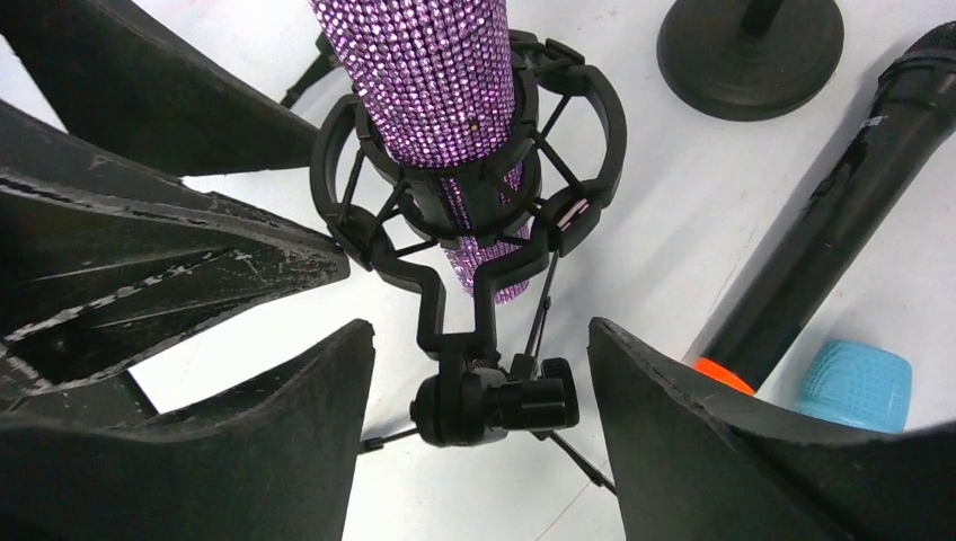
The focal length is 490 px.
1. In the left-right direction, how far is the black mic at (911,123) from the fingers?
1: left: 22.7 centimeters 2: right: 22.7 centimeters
2
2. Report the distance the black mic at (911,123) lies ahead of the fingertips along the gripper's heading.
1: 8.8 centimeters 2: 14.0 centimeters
2
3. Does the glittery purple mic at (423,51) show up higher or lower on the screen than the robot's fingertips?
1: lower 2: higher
2
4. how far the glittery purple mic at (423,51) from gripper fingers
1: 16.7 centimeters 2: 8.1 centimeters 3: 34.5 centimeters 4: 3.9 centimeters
2
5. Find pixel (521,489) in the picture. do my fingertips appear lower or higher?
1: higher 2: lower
1
